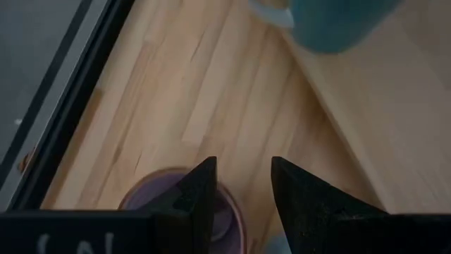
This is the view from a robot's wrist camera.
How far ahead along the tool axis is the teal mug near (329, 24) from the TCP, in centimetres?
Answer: Around 8.6 centimetres to go.
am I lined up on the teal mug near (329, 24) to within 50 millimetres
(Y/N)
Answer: N
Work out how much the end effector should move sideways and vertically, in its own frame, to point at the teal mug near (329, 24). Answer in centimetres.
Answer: Go 6.4 centimetres to the right and 7.1 centimetres up.
